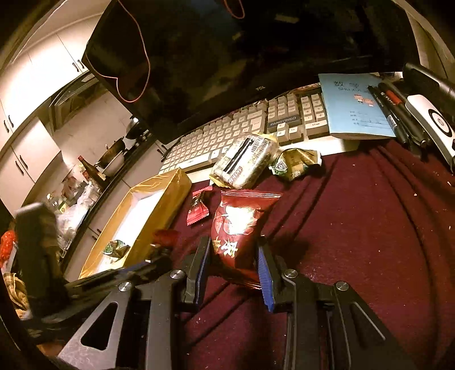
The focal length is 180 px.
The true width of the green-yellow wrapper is 0.03 m.
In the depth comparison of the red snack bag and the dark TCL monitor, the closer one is the red snack bag.
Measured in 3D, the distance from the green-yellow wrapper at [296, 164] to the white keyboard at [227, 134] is 0.17 m.
